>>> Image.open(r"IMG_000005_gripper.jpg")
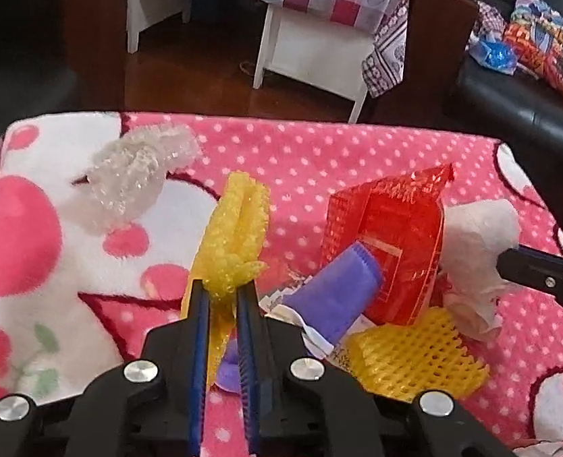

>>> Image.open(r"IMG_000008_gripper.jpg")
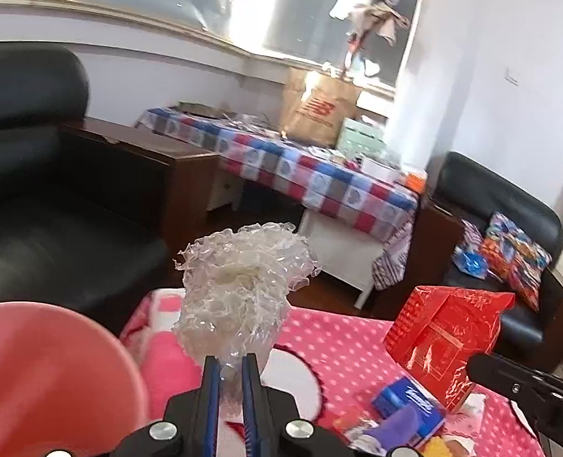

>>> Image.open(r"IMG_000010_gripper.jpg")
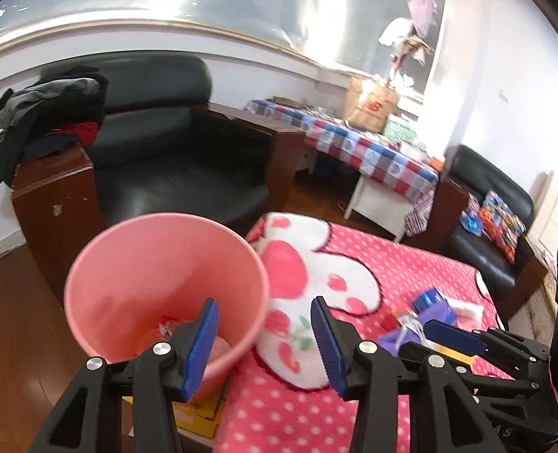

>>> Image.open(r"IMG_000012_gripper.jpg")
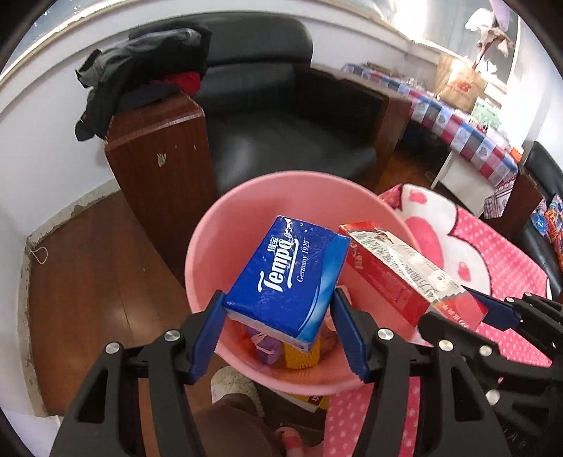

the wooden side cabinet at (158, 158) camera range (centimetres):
31.0
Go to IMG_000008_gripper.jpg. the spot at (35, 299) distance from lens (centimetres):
48.1
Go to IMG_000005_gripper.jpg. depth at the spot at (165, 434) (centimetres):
6.9
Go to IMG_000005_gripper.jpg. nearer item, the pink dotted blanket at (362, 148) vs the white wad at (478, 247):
white wad
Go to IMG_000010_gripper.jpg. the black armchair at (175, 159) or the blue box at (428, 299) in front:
blue box
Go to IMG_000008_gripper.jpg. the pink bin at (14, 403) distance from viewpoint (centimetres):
25.5
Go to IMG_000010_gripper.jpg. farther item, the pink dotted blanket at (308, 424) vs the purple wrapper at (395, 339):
purple wrapper
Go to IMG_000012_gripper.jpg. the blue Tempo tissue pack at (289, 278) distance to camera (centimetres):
11.7
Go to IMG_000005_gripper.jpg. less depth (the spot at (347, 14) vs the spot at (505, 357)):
spot at (505, 357)
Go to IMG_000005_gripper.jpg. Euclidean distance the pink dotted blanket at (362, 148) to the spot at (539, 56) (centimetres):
114.6
